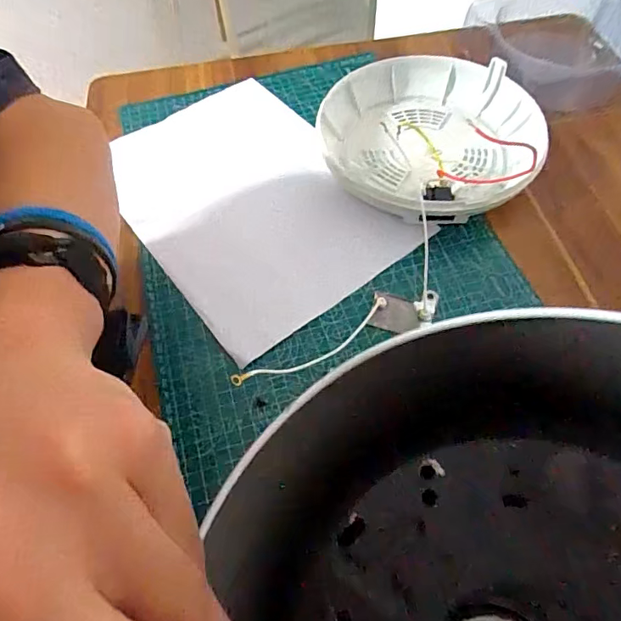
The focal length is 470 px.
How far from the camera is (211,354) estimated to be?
14.09 inches

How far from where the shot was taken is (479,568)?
0.483 feet

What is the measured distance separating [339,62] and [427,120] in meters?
0.148

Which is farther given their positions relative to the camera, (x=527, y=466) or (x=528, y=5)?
(x=528, y=5)

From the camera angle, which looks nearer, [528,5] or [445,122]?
[445,122]

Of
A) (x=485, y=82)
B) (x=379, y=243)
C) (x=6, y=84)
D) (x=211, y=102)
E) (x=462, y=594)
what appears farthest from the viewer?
(x=211, y=102)

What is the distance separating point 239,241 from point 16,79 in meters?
0.198

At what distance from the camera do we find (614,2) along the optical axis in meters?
0.507

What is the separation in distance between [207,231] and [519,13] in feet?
1.475

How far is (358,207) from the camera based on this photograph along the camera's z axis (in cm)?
42.4

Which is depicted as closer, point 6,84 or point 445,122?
point 6,84

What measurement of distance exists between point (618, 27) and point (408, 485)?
1.953ft

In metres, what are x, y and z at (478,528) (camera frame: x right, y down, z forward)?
(0.053, 0.069, 0.149)

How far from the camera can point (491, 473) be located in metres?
0.152

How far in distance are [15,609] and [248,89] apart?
0.525 meters

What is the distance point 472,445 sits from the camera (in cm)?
15.8

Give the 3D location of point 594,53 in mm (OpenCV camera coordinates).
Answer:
(322, -292, 535)

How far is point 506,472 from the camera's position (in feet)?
0.494

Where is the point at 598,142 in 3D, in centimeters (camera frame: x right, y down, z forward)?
(28.1, -16.4, 46.1)

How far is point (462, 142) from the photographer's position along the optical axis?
0.461m

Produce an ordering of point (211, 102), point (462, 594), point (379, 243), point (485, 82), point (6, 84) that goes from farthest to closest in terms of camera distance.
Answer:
point (211, 102) → point (485, 82) → point (379, 243) → point (6, 84) → point (462, 594)

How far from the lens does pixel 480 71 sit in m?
0.461

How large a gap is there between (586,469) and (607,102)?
1.498ft
